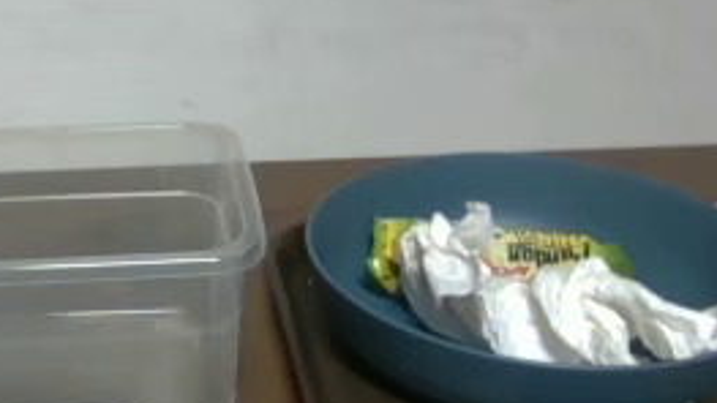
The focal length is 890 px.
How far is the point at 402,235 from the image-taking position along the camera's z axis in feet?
1.546

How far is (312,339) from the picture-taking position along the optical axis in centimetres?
42.8

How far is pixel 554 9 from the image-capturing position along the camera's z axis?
629 millimetres

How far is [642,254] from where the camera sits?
48.3cm

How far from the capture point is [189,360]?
1.058 feet

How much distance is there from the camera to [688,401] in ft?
1.229

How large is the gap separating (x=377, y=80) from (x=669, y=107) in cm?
20.6

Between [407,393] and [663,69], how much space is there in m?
0.366

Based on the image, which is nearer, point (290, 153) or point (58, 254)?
point (58, 254)

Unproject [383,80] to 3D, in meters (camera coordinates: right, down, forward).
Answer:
(0.013, -0.080, 0.623)

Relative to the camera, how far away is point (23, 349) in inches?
11.92

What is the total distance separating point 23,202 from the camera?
405mm

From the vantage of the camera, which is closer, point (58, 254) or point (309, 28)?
point (58, 254)

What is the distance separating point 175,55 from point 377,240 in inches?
8.25

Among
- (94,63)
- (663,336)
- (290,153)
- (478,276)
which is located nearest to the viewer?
(663,336)

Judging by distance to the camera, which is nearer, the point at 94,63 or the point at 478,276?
the point at 478,276

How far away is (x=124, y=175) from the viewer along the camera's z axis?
409mm

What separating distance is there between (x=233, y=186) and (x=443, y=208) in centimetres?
17.5

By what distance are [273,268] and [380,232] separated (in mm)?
61

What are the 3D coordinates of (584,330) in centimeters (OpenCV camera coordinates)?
(8.8, 5.3, 37.8)

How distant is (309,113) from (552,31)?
0.165m

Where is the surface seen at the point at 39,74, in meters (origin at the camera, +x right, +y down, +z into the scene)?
(-0.209, -0.085, 0.567)

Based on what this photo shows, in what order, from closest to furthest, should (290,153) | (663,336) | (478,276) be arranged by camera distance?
(663,336), (478,276), (290,153)
